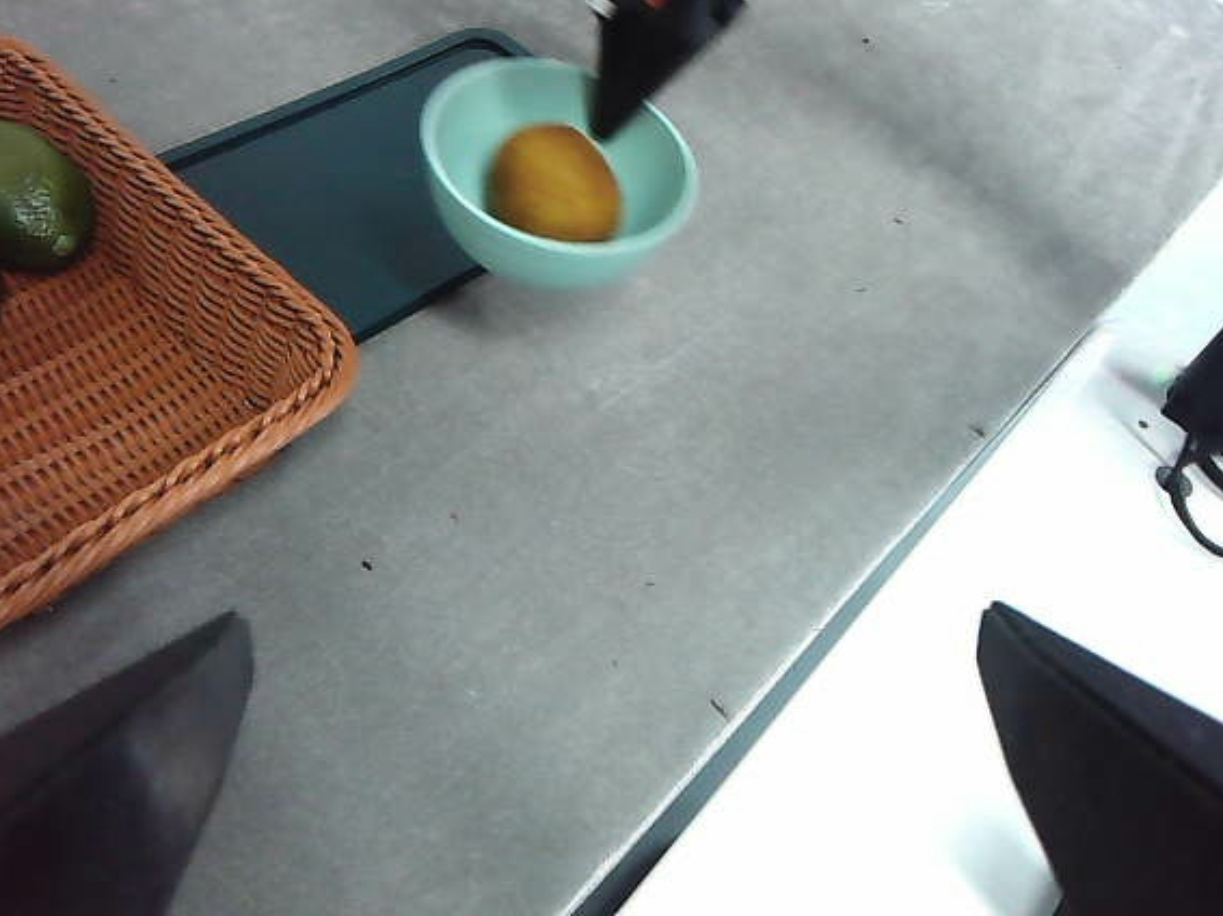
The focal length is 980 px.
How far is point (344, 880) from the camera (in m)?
0.343
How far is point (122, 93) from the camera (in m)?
0.565
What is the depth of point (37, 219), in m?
0.431
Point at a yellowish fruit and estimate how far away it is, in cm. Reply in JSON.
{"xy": [556, 180], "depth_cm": 47.5}
